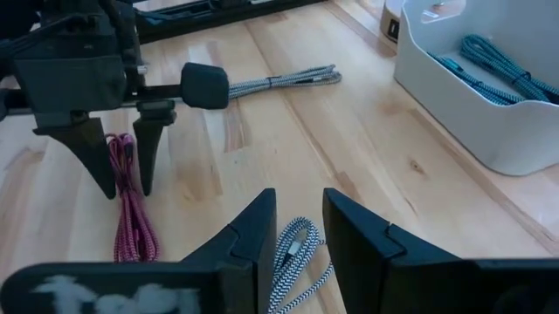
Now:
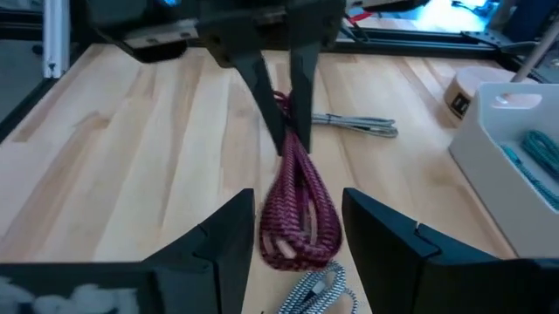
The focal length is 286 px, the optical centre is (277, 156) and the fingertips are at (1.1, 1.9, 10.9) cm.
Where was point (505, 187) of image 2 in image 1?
[450, 97]
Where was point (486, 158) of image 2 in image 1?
[427, 74]
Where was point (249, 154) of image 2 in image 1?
[198, 137]
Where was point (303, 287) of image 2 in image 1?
[280, 249]
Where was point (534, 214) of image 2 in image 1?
[480, 113]
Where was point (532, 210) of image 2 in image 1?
[477, 111]
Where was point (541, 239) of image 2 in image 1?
[491, 136]
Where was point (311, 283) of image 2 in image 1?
[287, 244]
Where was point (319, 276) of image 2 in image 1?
[293, 234]
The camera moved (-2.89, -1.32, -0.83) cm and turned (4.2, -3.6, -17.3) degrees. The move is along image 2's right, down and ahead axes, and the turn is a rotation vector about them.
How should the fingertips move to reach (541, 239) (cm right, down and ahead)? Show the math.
Match in image 1: (491, 136)
Lens distortion: small
Without the rotation = (491, 136) rotated by (-4.2, 3.6, 17.3) degrees = (514, 227)
Disparity in x = 514 − 541 = -27 px
Pixels from centre = 514 − 277 = 237 px
Depth = (focal length × move right − pixels from centre × move ahead) ÷ disparity = (286 × (-2.89) − 237 × (-0.83)) ÷ (-27) = (-826.54 − (-196.71)) ÷ (-27) = -629.83 ÷ (-27) = 23.3 cm
Right of the camera ≈ 21.8 cm
Down from the camera ≈ 6.9 cm
From the fingertips = (right, down, depth) − fingertips = (21.8, 6.9, 23.3) − (1.1, 1.9, 10.9) = (20.7, 5.0, 12.4) cm
Between the fingers? no
